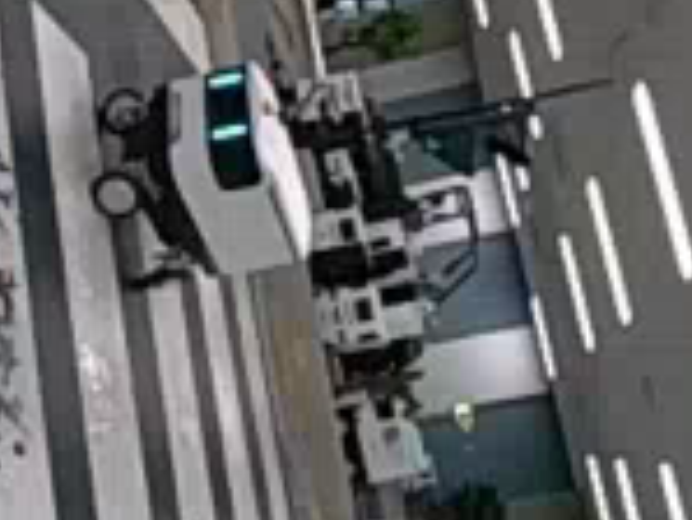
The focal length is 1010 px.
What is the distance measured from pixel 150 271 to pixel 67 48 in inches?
37.29

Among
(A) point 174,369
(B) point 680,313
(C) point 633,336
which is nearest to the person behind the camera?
(A) point 174,369

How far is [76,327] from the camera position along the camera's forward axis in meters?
3.210

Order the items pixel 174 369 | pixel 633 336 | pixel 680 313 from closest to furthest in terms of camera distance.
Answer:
pixel 174 369
pixel 680 313
pixel 633 336

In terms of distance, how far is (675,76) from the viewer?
5859 mm

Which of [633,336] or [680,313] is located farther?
[633,336]

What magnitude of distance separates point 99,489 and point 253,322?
3349 millimetres

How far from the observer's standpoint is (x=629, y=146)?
733.3 centimetres

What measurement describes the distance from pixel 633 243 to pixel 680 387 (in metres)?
1.102

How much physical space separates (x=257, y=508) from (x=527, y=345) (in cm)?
1059.6

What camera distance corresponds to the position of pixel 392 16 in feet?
50.635

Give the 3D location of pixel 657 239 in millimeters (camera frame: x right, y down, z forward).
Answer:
(2043, -143, 7136)

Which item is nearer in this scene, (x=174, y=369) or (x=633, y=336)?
(x=174, y=369)

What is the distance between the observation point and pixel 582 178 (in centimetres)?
930.9

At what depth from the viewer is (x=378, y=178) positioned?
10220mm

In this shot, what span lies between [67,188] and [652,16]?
3.989 m

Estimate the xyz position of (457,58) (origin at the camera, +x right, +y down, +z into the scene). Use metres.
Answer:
(1.595, -3.022, 15.419)

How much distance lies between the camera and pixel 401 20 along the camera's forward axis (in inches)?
606.96

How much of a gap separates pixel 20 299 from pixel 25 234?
0.763 ft

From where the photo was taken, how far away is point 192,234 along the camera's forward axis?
13.027 feet

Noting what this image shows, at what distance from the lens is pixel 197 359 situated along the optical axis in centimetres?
479.2

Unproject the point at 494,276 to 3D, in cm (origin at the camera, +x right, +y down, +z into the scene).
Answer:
(218.8, 24.5, 1592.7)
